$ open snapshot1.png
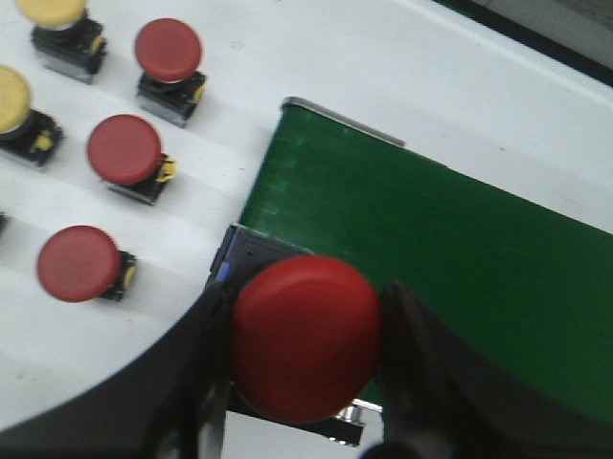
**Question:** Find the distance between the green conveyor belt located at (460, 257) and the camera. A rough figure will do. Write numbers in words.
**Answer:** twenty-nine centimetres

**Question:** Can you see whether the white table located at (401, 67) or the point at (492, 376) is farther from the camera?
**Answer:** the white table located at (401, 67)

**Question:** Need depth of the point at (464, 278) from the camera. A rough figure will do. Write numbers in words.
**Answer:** twenty-nine centimetres

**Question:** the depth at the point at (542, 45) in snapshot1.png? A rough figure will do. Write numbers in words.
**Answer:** forty-three centimetres

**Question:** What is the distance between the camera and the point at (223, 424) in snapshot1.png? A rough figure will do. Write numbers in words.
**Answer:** eleven centimetres

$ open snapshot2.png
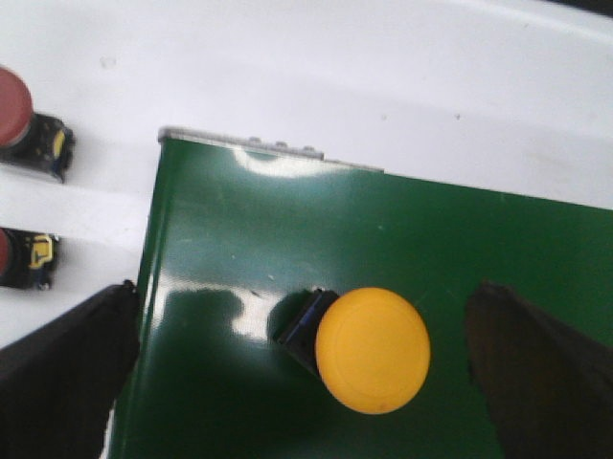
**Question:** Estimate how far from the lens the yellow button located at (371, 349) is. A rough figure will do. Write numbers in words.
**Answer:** sixteen centimetres

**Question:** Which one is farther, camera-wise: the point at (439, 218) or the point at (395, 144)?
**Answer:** the point at (395, 144)

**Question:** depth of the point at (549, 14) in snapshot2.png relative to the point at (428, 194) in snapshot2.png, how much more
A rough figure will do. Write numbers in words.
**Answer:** twelve centimetres

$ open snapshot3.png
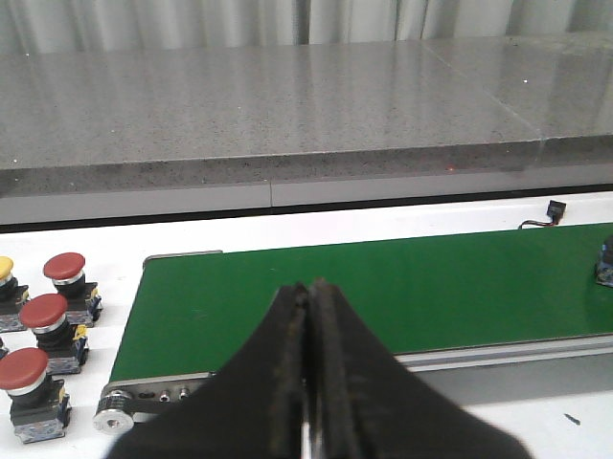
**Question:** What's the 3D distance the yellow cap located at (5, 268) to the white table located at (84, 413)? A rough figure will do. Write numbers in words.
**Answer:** sixteen centimetres

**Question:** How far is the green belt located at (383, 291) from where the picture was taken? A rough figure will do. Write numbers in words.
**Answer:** forty-three centimetres

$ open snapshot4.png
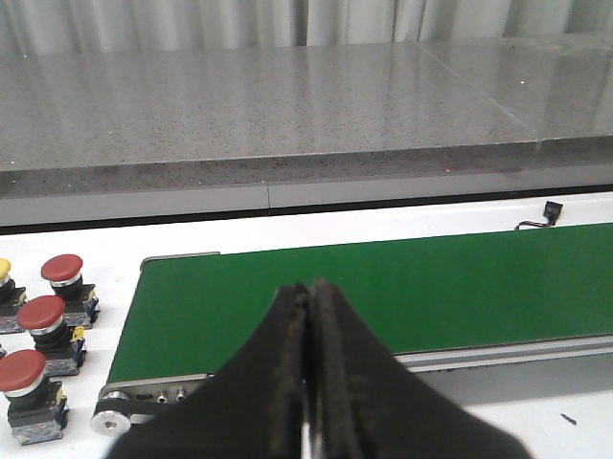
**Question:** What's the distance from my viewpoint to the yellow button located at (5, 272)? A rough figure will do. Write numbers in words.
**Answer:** forty-six centimetres

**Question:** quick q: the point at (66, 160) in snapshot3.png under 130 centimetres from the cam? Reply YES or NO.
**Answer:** YES

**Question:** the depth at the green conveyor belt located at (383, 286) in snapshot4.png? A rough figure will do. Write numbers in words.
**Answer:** forty-four centimetres

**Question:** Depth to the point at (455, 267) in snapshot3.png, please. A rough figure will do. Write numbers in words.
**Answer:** forty-five centimetres

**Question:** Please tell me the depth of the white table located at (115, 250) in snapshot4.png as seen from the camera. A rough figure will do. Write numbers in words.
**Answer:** sixty-one centimetres

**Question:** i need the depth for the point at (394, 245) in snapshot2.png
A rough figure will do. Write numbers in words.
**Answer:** twenty-three centimetres

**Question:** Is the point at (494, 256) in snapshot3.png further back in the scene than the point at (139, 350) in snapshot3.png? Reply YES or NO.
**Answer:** YES

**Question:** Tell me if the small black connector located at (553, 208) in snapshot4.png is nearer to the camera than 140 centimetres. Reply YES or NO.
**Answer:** YES

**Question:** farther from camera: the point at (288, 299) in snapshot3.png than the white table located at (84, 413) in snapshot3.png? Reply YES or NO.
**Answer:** NO

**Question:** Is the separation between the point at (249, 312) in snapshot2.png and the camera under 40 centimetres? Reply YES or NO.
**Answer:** YES

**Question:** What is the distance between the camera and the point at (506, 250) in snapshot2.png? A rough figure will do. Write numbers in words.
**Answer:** twenty-four centimetres

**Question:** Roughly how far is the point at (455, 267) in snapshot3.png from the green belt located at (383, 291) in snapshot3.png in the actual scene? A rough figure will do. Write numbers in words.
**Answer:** eight centimetres

